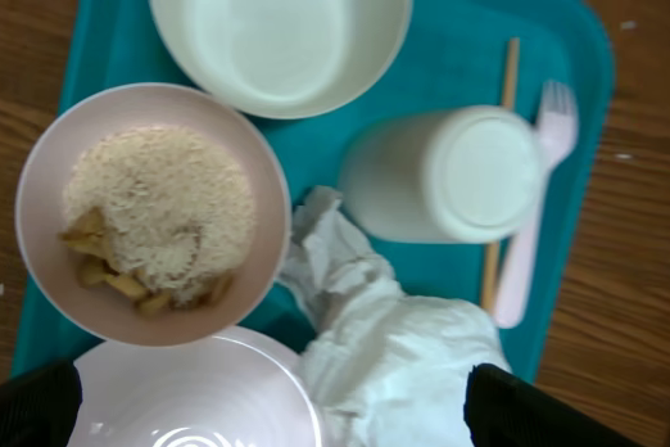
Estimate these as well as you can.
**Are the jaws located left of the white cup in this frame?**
Yep.

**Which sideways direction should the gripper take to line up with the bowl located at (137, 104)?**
Left.

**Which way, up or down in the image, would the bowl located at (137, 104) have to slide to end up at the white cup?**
Down.

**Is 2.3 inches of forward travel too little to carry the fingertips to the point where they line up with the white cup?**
Yep.

